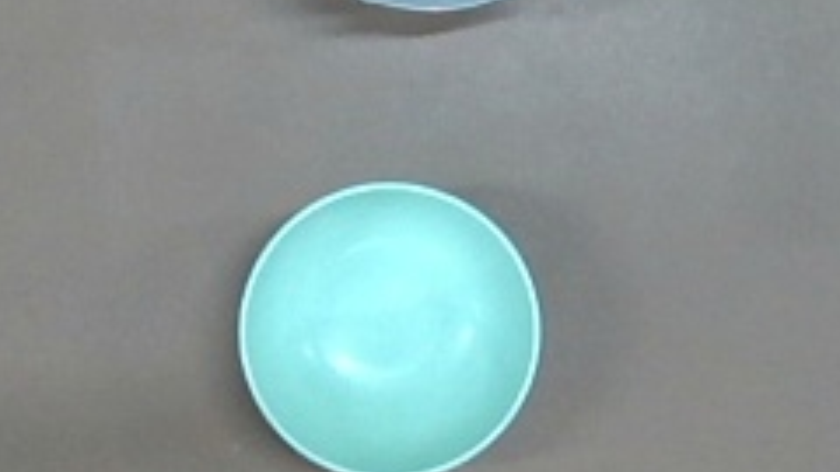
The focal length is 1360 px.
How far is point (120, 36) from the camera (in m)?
0.646
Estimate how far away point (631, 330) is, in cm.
65.6
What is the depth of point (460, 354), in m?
0.647
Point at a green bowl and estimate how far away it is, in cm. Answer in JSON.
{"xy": [390, 319], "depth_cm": 65.1}
